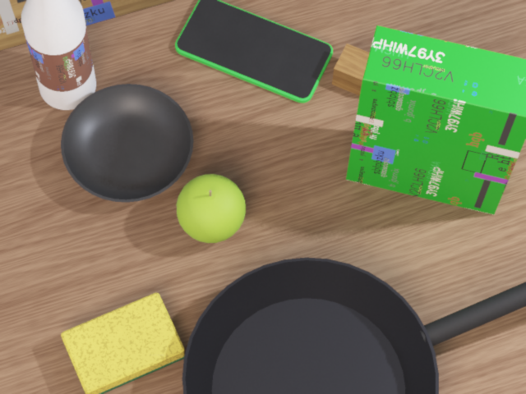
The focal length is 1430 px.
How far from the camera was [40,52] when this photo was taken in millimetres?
1390

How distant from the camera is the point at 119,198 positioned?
56.28 inches

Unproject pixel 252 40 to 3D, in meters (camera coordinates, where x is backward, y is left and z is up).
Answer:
(-1.522, 0.011, 0.167)

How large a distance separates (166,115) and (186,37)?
0.324 ft

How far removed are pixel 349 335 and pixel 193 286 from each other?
16.2 centimetres

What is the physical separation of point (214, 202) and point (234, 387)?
18.0cm

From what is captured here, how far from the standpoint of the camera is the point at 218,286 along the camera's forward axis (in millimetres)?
1415

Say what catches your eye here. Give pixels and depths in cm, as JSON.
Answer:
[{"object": "phone", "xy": [254, 49], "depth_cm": 151.8}, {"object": "box", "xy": [439, 120], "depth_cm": 130.3}]

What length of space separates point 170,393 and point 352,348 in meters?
0.182

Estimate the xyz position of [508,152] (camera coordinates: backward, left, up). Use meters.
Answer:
(-1.325, -0.228, 0.042)

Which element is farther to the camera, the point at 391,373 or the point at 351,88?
the point at 351,88

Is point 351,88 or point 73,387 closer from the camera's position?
point 73,387

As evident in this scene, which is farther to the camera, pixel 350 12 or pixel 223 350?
pixel 350 12

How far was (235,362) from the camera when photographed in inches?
54.31

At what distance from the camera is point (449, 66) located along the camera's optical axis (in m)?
1.278

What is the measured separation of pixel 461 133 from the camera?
131.5 cm

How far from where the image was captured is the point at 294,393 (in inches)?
53.85

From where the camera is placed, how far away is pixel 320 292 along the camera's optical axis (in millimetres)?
1403
